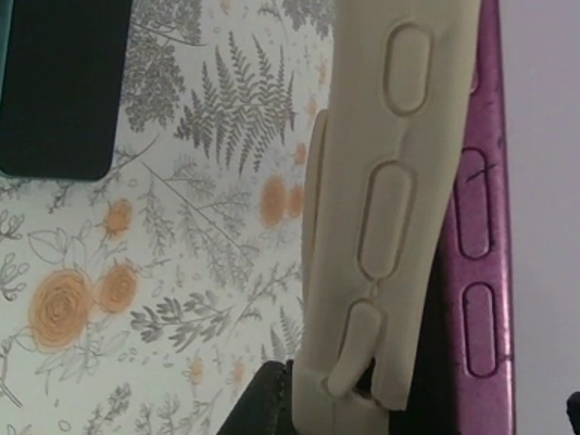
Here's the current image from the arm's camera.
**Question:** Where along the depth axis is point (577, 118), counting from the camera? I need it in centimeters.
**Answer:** About 72.9 centimeters.

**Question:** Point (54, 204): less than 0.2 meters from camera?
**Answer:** Nope.

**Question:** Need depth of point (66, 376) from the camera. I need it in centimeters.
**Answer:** About 33.7 centimeters.

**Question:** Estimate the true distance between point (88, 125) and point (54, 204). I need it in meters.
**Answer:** About 0.041 meters.

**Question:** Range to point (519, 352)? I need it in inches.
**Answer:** About 30.3 inches.

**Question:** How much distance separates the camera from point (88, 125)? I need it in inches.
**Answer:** About 12.4 inches.

